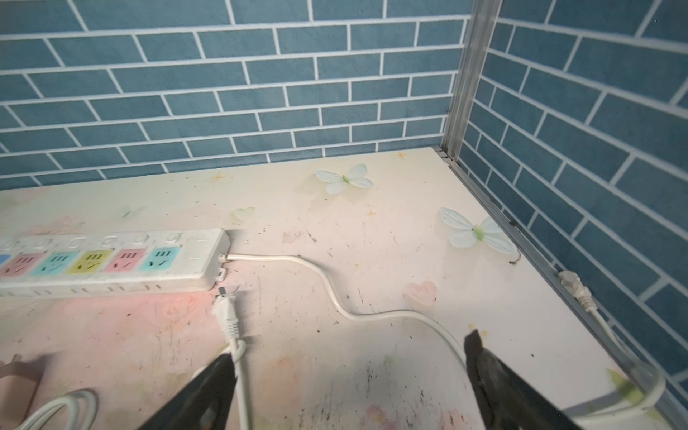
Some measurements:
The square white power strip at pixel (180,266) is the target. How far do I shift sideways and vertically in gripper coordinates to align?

20.0 centimetres left, then 8.2 centimetres down

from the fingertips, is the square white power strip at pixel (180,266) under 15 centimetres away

no

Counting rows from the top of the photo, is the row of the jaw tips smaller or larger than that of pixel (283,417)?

smaller

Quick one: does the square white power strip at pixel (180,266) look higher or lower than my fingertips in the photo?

higher

